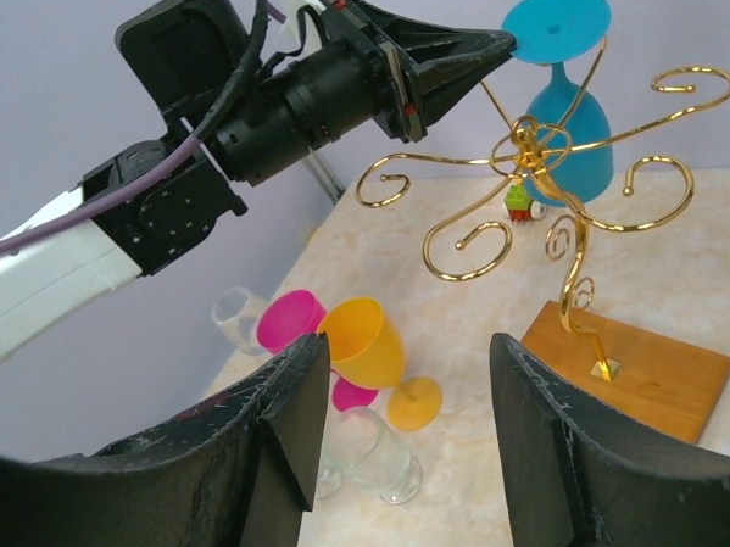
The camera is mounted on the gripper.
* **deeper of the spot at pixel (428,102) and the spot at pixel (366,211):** the spot at pixel (366,211)
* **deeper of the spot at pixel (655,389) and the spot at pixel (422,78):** the spot at pixel (655,389)
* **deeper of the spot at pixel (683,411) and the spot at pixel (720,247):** the spot at pixel (720,247)
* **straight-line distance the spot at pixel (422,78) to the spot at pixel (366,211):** 26.2 inches
